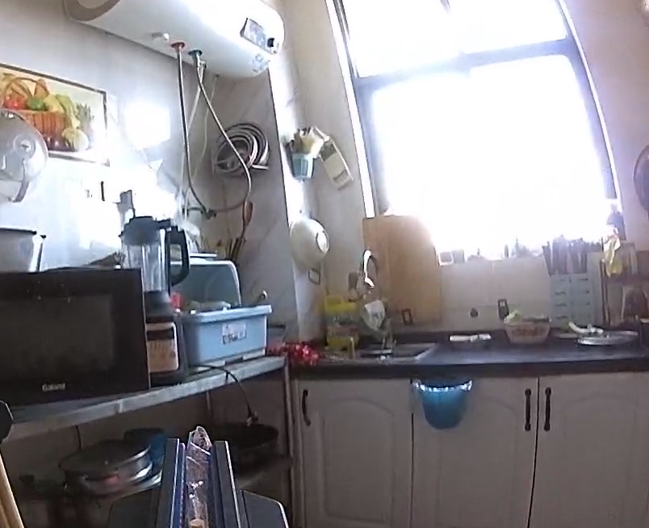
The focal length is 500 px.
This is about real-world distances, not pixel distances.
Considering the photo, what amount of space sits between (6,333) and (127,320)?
0.244 metres

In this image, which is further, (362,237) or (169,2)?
(362,237)

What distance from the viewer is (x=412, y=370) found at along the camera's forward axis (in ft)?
4.960

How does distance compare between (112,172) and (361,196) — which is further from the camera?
(361,196)

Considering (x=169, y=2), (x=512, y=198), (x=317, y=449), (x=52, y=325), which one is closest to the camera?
(x=52, y=325)

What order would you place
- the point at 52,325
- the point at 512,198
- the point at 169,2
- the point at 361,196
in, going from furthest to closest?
the point at 361,196 > the point at 512,198 > the point at 169,2 > the point at 52,325

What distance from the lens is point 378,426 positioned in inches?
60.84

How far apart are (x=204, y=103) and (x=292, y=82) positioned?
559 mm

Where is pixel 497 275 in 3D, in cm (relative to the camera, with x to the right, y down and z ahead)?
(71.9, 2.8, 196.0)

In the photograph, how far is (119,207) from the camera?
155.6cm

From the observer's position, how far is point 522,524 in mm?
1328

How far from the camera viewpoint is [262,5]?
6.102ft

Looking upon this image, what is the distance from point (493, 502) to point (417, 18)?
2113 mm

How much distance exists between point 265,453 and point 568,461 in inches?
38.45

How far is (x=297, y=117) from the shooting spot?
223.3 cm

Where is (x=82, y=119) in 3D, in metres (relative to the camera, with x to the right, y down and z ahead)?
(-0.763, -0.502, 1.453)

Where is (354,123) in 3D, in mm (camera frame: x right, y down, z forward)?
(162, -651, 2249)

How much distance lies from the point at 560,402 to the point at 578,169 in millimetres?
1063

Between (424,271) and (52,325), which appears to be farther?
(424,271)

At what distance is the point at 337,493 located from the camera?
5.233 feet

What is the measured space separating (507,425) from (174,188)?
1.431 m

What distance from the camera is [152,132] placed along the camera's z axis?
174.8cm

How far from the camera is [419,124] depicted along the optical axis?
87.32 inches
